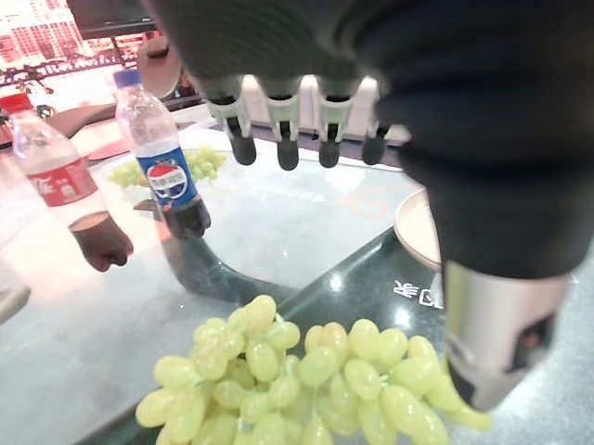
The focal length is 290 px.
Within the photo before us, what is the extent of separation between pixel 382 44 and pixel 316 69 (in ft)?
0.112

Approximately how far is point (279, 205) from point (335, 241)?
0.149 meters

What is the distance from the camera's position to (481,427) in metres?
0.173

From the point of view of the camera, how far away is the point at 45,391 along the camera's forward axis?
257 millimetres

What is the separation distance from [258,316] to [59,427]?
19.1 cm

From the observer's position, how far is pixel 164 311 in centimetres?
32.4

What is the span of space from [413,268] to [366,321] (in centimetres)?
13.0

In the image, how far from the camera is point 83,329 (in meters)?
0.313

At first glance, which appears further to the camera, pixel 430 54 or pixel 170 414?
pixel 170 414

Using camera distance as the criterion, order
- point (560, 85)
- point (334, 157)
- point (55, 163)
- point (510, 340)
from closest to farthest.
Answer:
point (560, 85)
point (510, 340)
point (334, 157)
point (55, 163)

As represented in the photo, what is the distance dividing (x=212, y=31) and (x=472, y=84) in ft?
0.191

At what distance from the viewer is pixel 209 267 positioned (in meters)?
0.381

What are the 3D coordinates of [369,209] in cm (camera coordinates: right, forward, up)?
(10.3, 44.5, 4.6)

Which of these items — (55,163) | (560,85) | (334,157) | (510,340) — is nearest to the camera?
(560,85)

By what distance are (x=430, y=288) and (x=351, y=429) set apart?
165mm

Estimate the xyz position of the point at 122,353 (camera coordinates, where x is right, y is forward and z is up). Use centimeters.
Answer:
(-17.6, 28.4, -11.3)

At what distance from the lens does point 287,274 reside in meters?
0.349

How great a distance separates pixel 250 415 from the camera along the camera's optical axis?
179mm

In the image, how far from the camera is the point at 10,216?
54.0 centimetres

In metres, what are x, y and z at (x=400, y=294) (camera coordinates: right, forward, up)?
(0.098, 0.293, -0.056)

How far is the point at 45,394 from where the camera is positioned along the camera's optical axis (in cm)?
25.6

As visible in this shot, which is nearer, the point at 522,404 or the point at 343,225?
the point at 522,404
